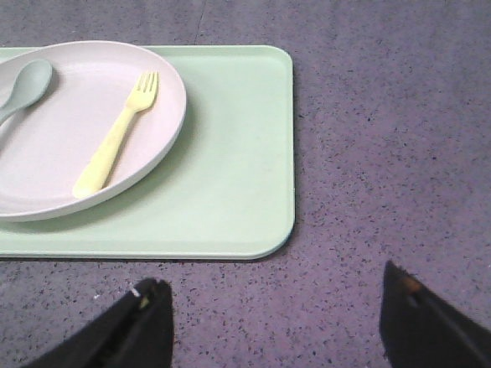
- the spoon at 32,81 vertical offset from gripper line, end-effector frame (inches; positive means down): -1.1
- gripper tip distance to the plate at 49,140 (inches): 13.2
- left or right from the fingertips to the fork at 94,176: left
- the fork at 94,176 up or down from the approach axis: down
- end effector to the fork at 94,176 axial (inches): 8.7
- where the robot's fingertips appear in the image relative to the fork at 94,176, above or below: below
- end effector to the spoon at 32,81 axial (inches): 12.7
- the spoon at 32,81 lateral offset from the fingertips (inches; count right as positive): -9.3
